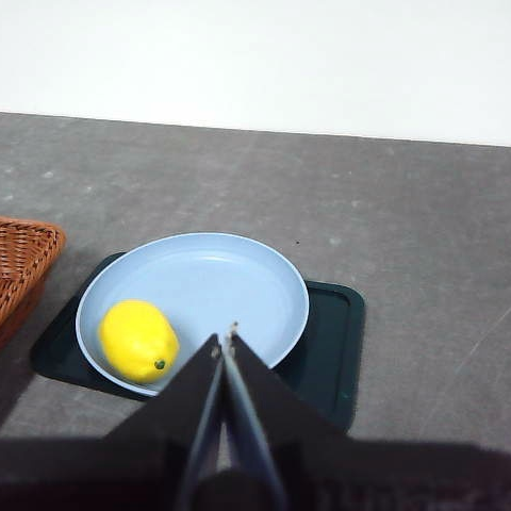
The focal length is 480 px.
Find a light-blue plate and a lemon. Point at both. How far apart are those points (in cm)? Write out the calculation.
Light-blue plate: pixel (211, 281), depth ≈ 46.0 cm
Lemon: pixel (141, 345), depth ≈ 34.7 cm
Offset in the image plane ≈ 6.2 cm
Depth offset = 46.0 - 34.7 = 11.3 cm
Total distance = sqrt(offset in the image plane^2 + depth offset^2) = sqrt(6.2^2 + 11.3^2) = 12.9 cm
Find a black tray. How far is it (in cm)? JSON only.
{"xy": [319, 369], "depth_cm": 38.0}
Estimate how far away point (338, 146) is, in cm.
70.1
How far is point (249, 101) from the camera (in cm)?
73.9
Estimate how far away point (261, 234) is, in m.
0.538
